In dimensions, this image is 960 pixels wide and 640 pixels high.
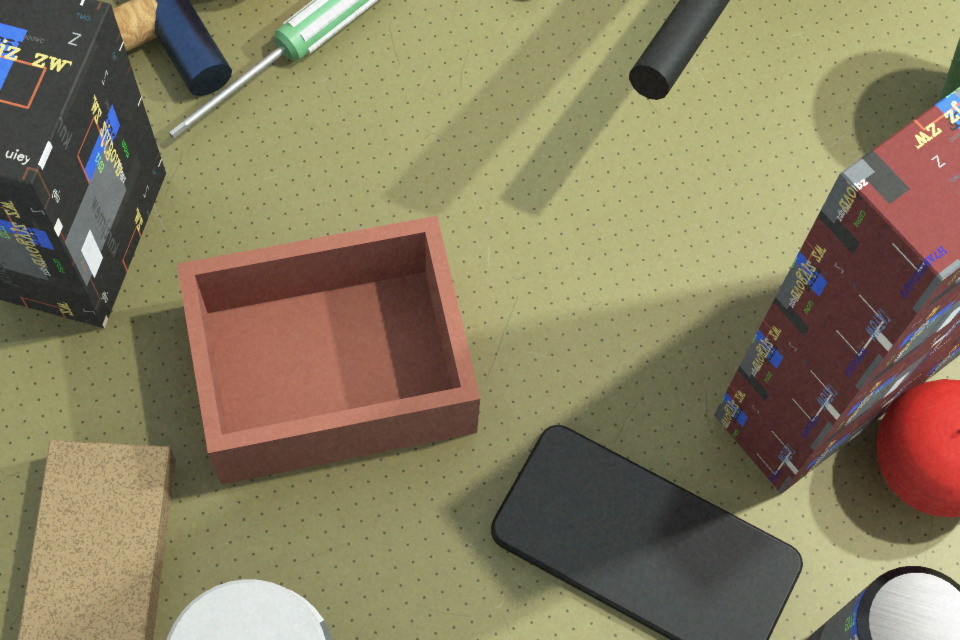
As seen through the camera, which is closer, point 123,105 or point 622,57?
point 123,105

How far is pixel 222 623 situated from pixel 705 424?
28.6 centimetres

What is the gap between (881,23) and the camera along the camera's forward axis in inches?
36.61

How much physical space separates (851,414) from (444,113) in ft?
0.995

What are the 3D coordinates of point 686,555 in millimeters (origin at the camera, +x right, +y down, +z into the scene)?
(104, 119, 795)

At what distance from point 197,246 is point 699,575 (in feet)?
1.057

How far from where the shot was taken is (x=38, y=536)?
30.39 inches

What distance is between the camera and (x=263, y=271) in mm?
810

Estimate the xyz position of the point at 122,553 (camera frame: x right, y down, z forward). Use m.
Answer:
(-0.175, 0.114, 0.770)

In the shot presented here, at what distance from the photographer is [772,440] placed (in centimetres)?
78.4

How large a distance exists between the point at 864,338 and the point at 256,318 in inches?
13.52

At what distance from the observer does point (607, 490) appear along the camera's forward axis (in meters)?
0.807

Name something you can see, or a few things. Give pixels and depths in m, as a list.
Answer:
- bin (328, 349): 0.837 m

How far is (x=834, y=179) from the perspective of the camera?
0.889 m

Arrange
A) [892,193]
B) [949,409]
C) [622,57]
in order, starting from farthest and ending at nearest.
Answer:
[622,57] > [949,409] > [892,193]

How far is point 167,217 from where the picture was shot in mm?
867

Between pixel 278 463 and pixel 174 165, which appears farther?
pixel 174 165

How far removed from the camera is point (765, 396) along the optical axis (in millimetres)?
759
